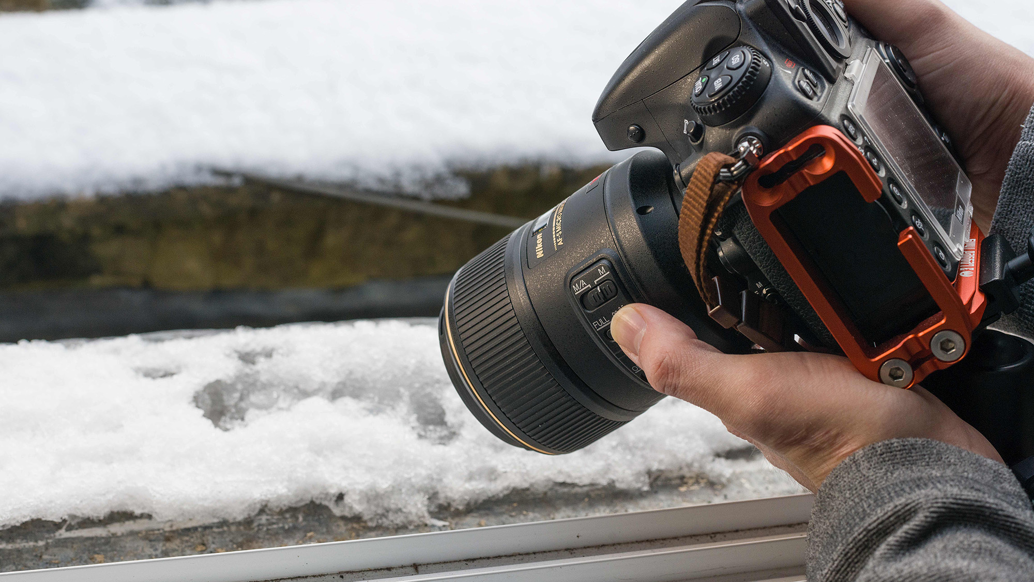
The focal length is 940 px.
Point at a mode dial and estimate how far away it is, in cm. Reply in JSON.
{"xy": [730, 85], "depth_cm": 28.0}
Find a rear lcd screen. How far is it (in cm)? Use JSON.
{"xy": [913, 150], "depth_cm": 31.8}
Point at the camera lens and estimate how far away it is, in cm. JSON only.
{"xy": [568, 313], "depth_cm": 34.5}
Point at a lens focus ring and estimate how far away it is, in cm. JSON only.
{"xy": [510, 363], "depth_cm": 36.3}
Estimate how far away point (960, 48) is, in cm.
39.9
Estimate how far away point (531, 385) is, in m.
0.363
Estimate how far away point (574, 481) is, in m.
0.417
